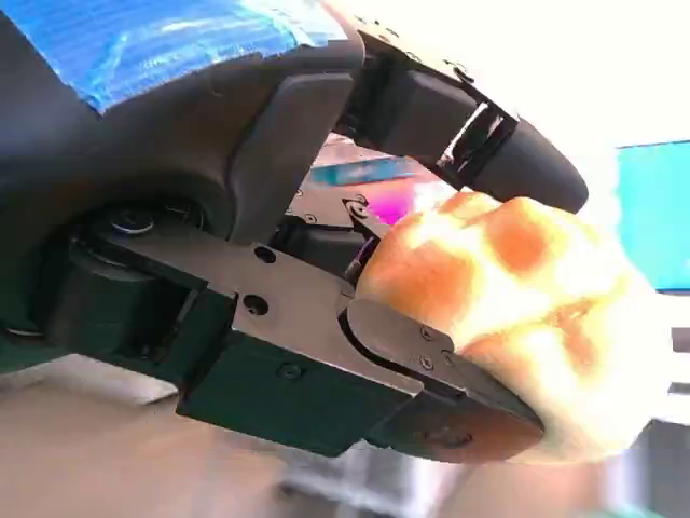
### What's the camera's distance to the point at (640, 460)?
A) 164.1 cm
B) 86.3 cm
B)

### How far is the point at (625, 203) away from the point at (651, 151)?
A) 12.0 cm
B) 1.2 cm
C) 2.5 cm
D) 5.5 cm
A)

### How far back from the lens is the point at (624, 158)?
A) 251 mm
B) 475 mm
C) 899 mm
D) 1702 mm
C)

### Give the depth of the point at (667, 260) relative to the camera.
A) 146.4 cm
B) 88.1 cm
B)

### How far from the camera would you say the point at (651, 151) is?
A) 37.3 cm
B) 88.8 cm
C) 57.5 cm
B)

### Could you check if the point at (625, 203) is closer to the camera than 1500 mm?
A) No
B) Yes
B)

